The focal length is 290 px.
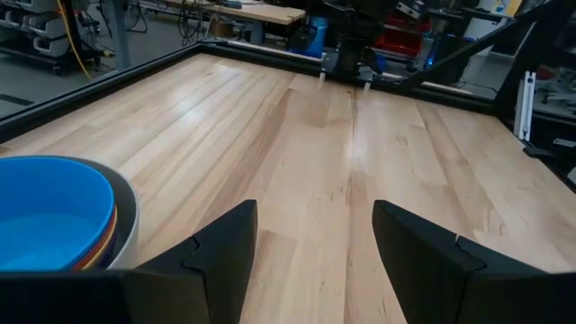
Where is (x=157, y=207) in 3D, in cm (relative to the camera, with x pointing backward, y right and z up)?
(-27.3, -12.6, -4.0)

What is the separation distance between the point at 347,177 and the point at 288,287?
6.88 inches

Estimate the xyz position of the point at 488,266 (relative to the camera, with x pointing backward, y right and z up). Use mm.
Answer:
(-59, 40, -21)

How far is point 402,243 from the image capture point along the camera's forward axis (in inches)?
3.29

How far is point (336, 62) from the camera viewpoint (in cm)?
72.5

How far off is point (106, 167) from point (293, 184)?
0.185 metres

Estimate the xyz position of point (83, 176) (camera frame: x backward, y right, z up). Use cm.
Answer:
(-22.4, -16.1, -1.0)

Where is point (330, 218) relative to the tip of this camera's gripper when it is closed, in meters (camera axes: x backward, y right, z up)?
(-0.191, 0.031, -0.036)

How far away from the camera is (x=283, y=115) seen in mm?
487

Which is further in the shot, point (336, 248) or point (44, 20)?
point (44, 20)

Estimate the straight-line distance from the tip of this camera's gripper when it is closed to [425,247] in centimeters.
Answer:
4.4

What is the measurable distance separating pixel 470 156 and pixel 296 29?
2105mm

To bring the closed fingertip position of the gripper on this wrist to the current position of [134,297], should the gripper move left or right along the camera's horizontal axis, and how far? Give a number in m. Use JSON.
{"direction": "left", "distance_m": 0.031}

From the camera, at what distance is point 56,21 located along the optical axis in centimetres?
235.6

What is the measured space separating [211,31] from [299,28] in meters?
1.411

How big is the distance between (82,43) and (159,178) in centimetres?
304.3

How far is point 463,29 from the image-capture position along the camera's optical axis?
142.13 inches

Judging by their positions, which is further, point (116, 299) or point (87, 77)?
point (87, 77)

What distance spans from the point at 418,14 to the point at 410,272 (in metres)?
0.516

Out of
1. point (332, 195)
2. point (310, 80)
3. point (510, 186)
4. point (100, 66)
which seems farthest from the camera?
point (100, 66)

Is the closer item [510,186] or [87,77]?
[510,186]

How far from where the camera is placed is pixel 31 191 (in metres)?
0.226

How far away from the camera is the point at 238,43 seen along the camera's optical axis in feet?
2.623

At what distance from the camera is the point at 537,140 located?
0.670 metres

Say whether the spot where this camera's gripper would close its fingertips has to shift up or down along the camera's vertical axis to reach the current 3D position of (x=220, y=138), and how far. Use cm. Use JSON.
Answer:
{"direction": "up", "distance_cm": 5.5}

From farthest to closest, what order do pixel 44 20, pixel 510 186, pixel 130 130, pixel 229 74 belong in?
pixel 44 20
pixel 229 74
pixel 510 186
pixel 130 130

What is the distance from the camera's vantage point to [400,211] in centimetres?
9.2
